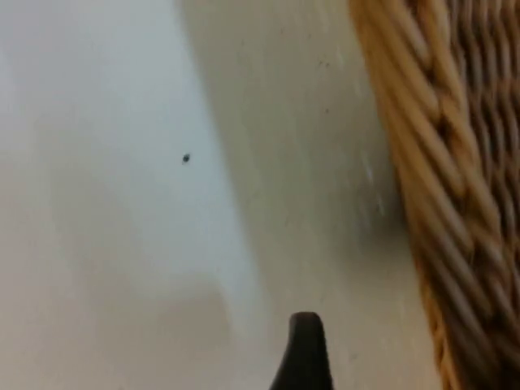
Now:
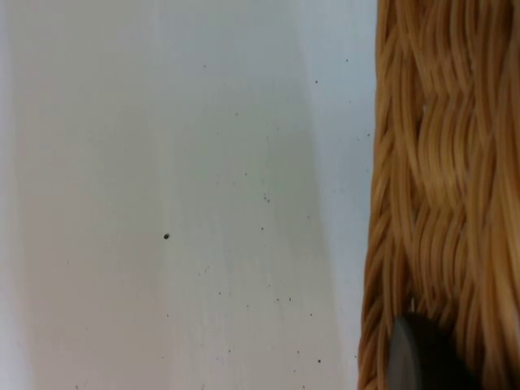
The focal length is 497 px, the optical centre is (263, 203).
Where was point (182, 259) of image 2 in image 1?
[216, 187]
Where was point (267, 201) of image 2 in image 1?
[323, 68]
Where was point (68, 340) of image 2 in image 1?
[90, 333]
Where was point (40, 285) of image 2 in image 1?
[28, 269]
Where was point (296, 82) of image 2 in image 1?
out of view
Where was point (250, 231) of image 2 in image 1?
[308, 122]
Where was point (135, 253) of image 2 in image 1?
[145, 194]
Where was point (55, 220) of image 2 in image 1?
[20, 176]
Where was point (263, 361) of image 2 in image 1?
[378, 303]
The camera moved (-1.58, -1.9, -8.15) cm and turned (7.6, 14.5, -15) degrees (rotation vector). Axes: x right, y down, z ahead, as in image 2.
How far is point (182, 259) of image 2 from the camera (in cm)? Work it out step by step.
Match in image 1: (216, 187)
Lens distortion: small
Corrected for the turn = (216, 187) rotated by (-7.6, -14.5, 15) degrees = (81, 224)
Parallax in x = 81 - 182 = -101 px
Pixels from centre = 81 - 263 = -182 px
Depth = (focal length · move right - pixels from centre · move ahead) / parallax = (497 · (-1.58) - (-182) · (-8.15)) / (-101) = (-785.26 - 1483.3) / (-101) = -2268.56 / (-101) = 22.5 cm
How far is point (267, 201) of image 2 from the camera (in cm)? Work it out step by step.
Match in image 1: (323, 68)
Lens distortion: small
Corrected for the turn = (323, 68) rotated by (-7.6, -14.5, 15) degrees = (221, 140)
Parallax in y = 140 - 201 = -61 px
Pixels from centre = 140 - 203 = -63 px
Depth = (focal length · move down - pixels from centre · move ahead) / parallax = (497 · (-1.9) - (-63) · (-8.15)) / (-61) = (-944.3 - 513.45) / (-61) = -1457.75 / (-61) = 23.9 cm
